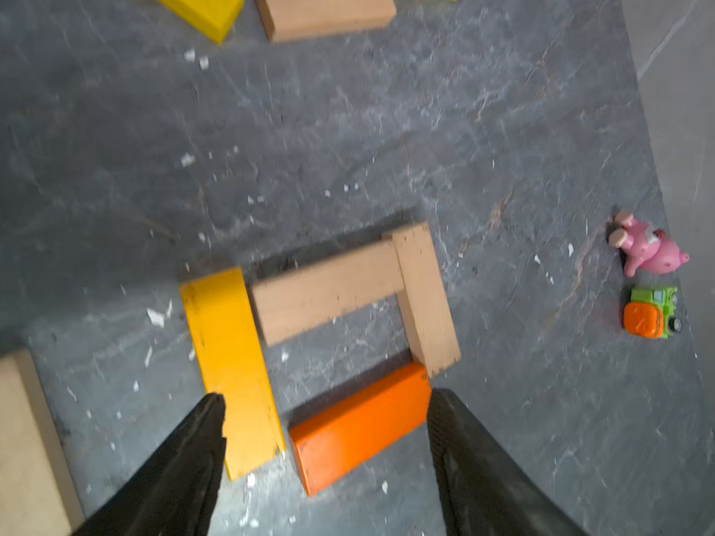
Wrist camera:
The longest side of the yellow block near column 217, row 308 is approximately 0.09 m.
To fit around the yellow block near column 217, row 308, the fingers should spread 0.03 m.
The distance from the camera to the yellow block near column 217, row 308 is 0.16 m.
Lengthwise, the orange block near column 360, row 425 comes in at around 0.09 m.
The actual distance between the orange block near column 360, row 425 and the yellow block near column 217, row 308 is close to 0.10 m.
